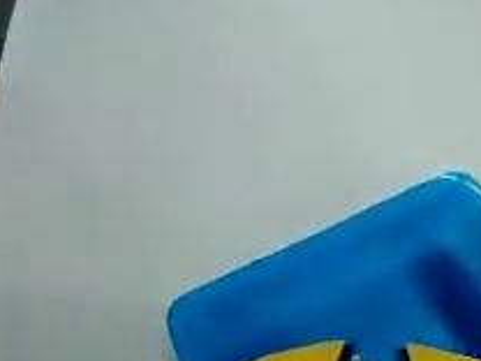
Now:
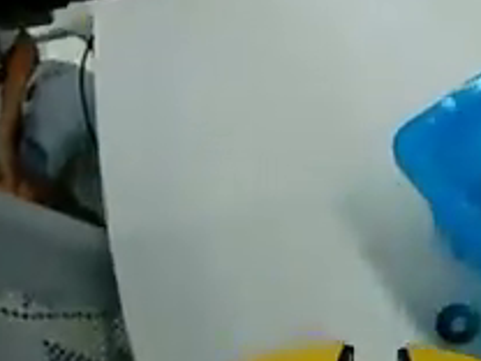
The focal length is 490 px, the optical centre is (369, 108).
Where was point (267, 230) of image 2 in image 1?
[98, 317]
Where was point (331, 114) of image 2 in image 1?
[175, 210]
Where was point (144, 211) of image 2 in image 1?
[7, 264]
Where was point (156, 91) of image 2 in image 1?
[38, 134]
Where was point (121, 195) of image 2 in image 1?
out of view
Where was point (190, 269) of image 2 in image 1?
[34, 334]
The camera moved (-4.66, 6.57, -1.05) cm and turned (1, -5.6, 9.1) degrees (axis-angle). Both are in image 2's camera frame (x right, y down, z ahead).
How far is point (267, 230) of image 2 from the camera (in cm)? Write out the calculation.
Same point in image 1: (98, 317)
Lens distortion: too large to triangulate
Depth by eye ≈ 21.2 cm
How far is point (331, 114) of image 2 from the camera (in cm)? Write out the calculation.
Same point in image 1: (175, 210)
Lens distortion: too large to triangulate
Depth by eye ≈ 24.9 cm
